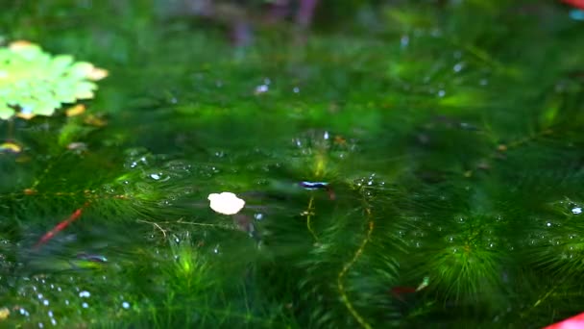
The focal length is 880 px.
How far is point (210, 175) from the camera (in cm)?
53.7
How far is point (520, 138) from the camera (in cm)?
59.7
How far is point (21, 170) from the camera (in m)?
0.53
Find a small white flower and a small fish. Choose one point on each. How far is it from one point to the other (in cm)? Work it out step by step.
Small white flower: at (226, 203), depth ≈ 51.2 cm
Small fish: at (318, 187), depth ≈ 52.9 cm
Offset in the image plane ≈ 5.5 cm
Depth offset = 52.9 - 51.2 = 1.7 cm
Distance = √(offset in the image plane² + depth offset²) = √(5.5² + 1.7²) = 5.8 cm
